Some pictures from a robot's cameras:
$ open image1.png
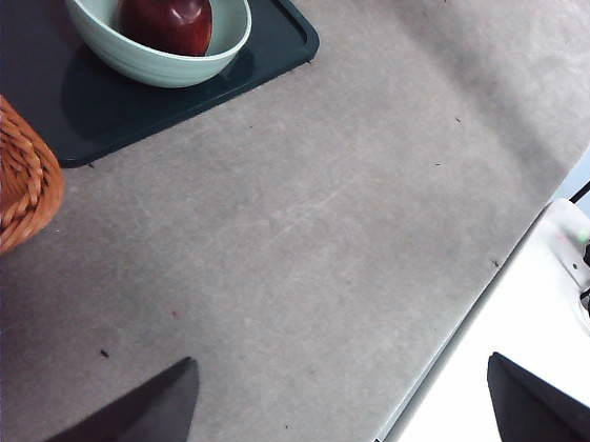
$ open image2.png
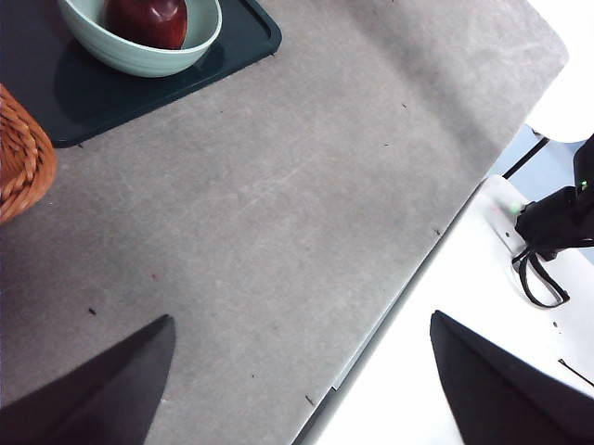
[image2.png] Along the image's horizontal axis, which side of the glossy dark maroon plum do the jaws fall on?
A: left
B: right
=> B
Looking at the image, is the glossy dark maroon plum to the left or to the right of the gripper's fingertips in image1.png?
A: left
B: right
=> A
